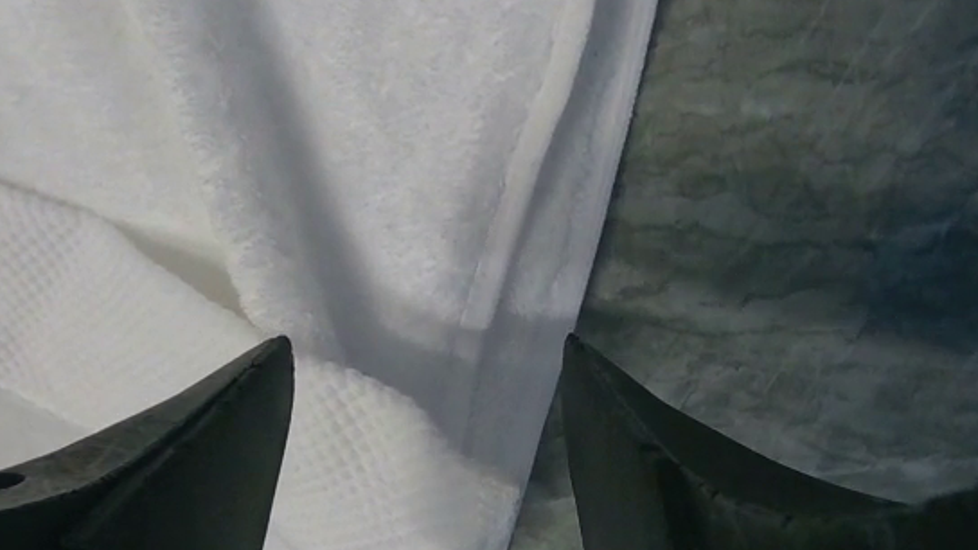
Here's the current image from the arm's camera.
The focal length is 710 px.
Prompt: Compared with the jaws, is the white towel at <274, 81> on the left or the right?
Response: left

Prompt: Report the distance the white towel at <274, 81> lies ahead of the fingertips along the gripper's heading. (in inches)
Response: approx. 3.0 in

